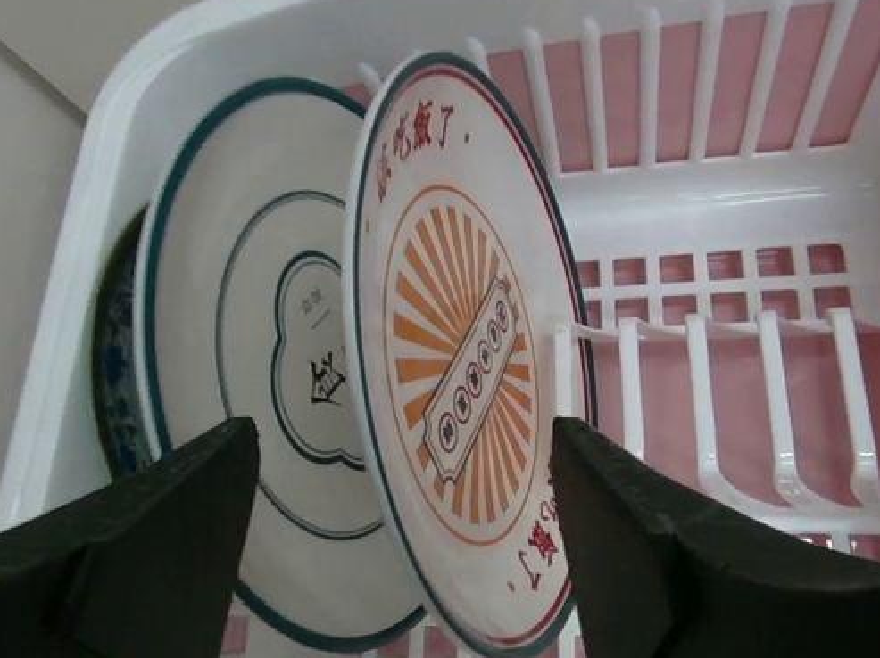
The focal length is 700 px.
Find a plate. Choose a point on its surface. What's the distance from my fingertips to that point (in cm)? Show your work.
Where the fingertips would meet: at (398, 431), depth ~ 14.9 cm
Plate: at (459, 266), depth ~ 21.1 cm
Ahead = object depth - fingertip depth = 21.1 - 14.9 = 6.2 cm
Right of the fingertips ~ 1.6 cm
Down from the fingertips ~ -4.3 cm
Distance = sqrt(ahead**2 + right**2 + down**2) = sqrt(6.2**2 + 1.6**2 + (-4.3)**2) = 7.7 cm
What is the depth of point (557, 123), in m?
0.277
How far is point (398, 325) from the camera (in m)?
0.178
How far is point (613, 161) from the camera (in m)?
0.297
